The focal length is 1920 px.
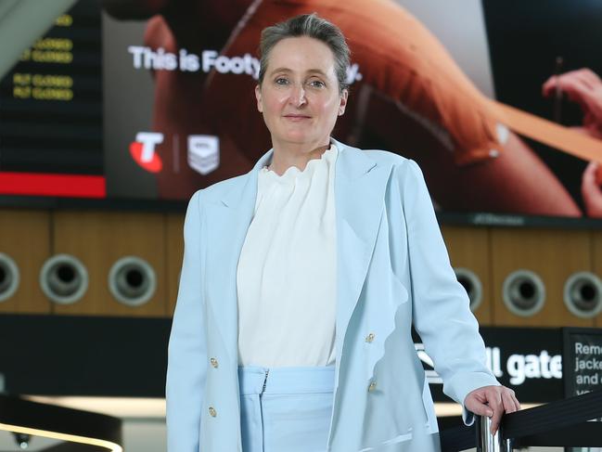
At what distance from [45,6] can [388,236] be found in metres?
1.49

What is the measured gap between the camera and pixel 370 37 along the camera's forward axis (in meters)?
7.69

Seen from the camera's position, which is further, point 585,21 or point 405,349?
point 585,21

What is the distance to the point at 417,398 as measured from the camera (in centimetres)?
257

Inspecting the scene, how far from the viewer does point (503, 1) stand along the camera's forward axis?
7907 millimetres

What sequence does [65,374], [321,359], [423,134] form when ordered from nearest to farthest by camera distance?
[321,359]
[65,374]
[423,134]

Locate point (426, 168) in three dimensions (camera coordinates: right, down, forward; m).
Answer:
(0.50, -0.23, 7.59)

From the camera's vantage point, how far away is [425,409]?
2.58 metres

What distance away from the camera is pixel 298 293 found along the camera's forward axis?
8.55 feet

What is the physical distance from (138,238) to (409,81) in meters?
1.27

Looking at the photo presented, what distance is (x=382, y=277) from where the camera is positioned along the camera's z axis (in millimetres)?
2601

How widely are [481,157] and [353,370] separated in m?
5.31

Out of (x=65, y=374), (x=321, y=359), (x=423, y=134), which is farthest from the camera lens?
(x=423, y=134)

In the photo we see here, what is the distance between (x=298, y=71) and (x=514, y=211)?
5.09m

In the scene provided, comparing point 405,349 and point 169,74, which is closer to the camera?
point 405,349

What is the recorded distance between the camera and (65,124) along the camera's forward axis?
23.4ft

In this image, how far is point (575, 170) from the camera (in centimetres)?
782

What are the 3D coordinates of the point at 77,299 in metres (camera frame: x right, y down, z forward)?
(-0.86, 0.28, 7.37)

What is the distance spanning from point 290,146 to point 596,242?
555 centimetres

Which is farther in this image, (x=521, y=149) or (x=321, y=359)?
(x=521, y=149)

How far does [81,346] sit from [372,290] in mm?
4048

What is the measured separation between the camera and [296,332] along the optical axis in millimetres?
2578

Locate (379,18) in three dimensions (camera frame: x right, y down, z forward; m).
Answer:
(0.32, -0.84, 7.72)
